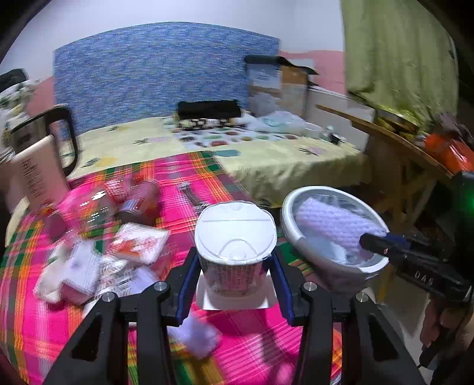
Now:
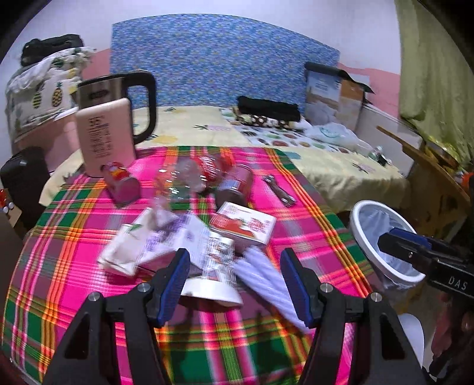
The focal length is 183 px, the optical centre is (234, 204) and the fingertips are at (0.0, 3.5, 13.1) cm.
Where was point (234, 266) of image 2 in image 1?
[128, 288]
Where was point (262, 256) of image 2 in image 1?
[147, 275]
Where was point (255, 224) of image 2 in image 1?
[145, 242]
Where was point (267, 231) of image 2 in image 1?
[155, 249]
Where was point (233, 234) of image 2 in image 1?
[126, 255]
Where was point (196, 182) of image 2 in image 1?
[111, 206]
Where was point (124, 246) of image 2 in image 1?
[47, 278]
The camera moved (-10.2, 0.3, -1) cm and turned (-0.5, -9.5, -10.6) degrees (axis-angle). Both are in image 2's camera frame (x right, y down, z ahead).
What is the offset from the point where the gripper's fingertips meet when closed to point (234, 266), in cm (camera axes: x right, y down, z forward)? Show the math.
Same point in image 1: (128, 288)
Lens distortion: too large to triangulate
Estimated depth ≈ 18.8 cm
Right of the camera ≈ 0.0 cm
Down from the camera ≈ 6.7 cm
From the fingertips = (right, down, depth) - fingertips = (0.0, 6.7, 18.8) - (0.0, 3.5, 13.1) = (0.0, 3.2, 5.7) cm
Between the fingers? no
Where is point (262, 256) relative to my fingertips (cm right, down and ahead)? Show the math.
Same point in image 1: (147, 275)
Lens distortion: too large to triangulate
Estimated depth ≈ 18.7 cm
Right of the camera ≈ 3.0 cm
Down from the camera ≈ 5.5 cm
From the fingertips = (right, down, depth) - fingertips = (3.0, 5.5, 18.7) - (0.0, 3.5, 13.1) = (3.0, 2.0, 5.6) cm
Between the fingers? no
